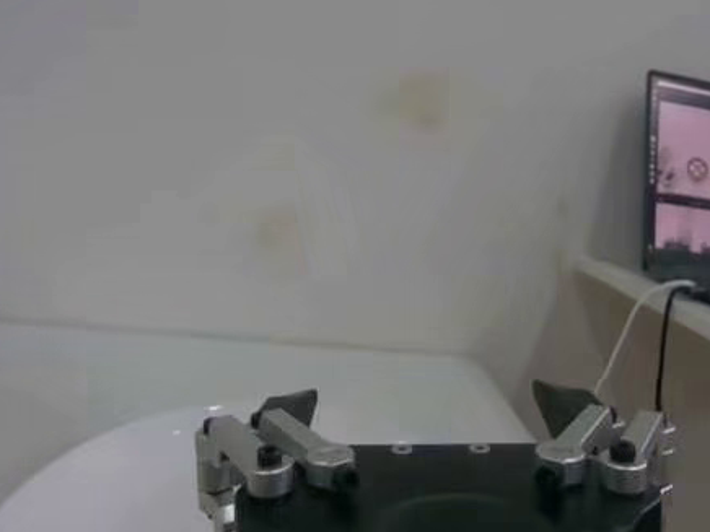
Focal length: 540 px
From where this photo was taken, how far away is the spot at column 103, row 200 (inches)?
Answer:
25.0 inches
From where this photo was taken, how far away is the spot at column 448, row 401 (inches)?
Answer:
23.1 inches
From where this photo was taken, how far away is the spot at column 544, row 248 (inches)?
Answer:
27.9 inches
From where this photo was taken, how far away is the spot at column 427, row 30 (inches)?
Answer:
24.8 inches
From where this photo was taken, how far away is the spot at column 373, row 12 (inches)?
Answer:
24.4 inches
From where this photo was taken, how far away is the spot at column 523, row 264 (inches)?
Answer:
28.0 inches
